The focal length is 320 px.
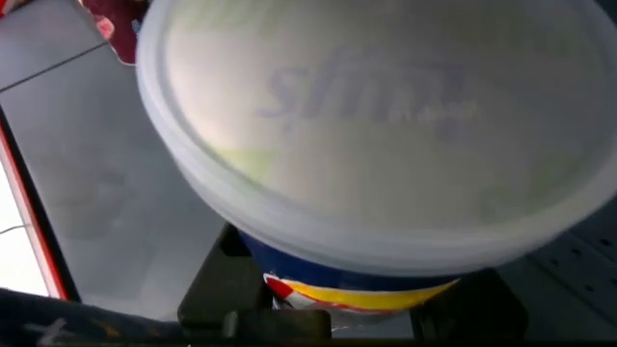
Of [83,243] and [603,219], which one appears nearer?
[603,219]

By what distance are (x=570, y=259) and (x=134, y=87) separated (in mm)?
441

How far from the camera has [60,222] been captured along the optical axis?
27.8cm

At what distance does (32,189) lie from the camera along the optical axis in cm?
30.1

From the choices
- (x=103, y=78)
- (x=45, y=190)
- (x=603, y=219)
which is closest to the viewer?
(x=603, y=219)

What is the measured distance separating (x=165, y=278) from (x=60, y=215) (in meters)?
0.123

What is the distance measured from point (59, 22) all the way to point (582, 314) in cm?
67.1

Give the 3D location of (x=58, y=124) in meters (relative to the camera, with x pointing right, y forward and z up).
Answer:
(-0.268, 0.341, 0.054)

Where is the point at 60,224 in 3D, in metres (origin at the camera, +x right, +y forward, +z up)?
(-0.215, 0.276, -0.043)

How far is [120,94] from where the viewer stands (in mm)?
362

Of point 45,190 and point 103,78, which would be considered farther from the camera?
point 103,78

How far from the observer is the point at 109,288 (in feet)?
0.801

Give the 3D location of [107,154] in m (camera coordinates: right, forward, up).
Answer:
(-0.198, 0.315, 0.020)

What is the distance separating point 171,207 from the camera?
279 mm

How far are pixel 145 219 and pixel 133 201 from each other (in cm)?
2.3

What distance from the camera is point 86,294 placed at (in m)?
0.243

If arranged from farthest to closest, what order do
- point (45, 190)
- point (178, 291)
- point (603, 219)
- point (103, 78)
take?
1. point (103, 78)
2. point (45, 190)
3. point (178, 291)
4. point (603, 219)

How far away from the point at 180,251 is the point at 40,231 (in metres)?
0.133

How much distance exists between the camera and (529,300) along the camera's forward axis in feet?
0.736

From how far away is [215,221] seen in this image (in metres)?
0.270

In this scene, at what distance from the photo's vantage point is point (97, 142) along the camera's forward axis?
0.325 m

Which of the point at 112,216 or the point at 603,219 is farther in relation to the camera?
the point at 112,216

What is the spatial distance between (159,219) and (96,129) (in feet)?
0.465
